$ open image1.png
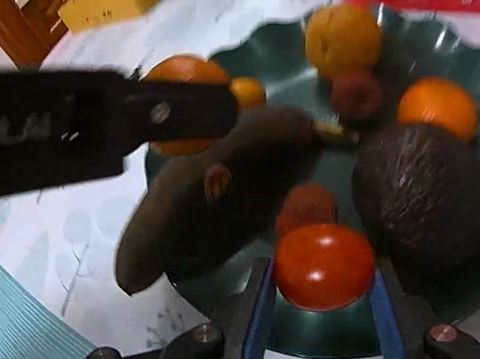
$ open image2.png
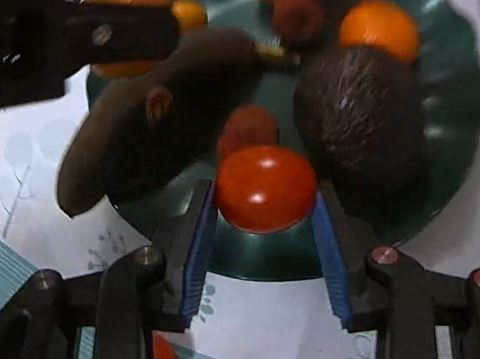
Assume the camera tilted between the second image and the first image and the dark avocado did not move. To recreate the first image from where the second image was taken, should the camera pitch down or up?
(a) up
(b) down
a
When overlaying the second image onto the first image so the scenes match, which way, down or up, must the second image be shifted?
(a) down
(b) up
a
